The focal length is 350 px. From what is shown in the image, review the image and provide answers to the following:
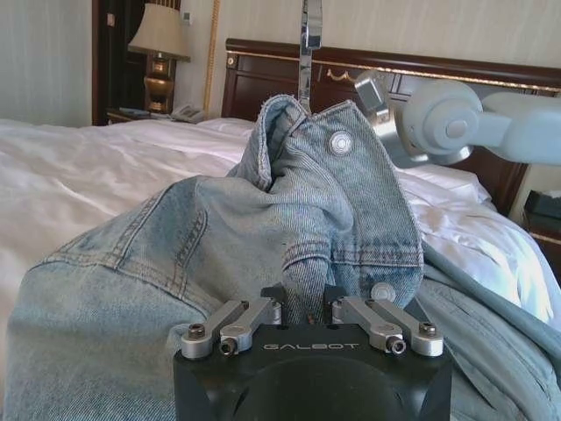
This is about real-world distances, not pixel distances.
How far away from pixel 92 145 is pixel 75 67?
2.722 m

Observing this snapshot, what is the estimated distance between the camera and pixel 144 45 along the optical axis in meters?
2.371

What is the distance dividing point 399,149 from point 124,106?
381.4 cm

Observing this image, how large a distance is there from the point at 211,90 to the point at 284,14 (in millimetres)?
771

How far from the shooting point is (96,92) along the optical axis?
11.190 ft

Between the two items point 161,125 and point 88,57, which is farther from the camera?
point 88,57

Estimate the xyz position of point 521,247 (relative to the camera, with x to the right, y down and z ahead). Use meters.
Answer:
(0.605, 0.084, 0.869)

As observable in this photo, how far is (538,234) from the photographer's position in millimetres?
1251

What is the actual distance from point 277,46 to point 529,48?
4.438ft

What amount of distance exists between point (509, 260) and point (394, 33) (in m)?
1.524

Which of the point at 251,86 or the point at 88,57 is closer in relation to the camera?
the point at 251,86

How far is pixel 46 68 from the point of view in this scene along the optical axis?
10.088 feet

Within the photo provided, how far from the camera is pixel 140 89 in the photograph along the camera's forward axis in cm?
364.4

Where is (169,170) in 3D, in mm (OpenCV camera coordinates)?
(-341, -134, 1045)

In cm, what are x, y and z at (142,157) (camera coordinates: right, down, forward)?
(-46.3, -19.0, 114.0)

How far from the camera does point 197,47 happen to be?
261.2 centimetres

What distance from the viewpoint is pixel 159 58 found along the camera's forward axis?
2.526 m

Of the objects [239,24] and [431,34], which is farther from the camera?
[239,24]

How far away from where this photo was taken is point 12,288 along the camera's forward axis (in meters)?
0.386

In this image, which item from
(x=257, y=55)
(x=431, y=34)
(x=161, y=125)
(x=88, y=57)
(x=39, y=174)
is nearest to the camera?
(x=39, y=174)

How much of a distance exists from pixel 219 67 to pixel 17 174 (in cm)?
208.9

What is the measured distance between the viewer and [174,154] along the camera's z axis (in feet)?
4.132

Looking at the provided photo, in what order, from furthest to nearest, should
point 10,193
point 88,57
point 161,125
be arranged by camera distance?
point 88,57, point 161,125, point 10,193
